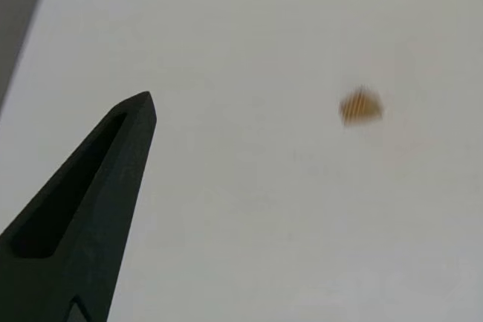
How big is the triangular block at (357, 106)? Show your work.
Actual size ≈ 5.1 cm
Endpoints: (340, 112), (380, 99)
Size in pixels = √((380 − 340)² + (112 − 99)²) = 42 px
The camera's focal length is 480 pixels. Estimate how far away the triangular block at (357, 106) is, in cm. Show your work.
Depth = focal length × actual size / size in pixels = 480 × 5.1 / 42 = 58.3 cm
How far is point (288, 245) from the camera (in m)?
0.462
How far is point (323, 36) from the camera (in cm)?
60.7
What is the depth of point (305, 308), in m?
0.431
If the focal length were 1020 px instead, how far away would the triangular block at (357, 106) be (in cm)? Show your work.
Depth = focal length × actual size / size in pixels = 1020 × 5.1 / 42 = 123.9 cm
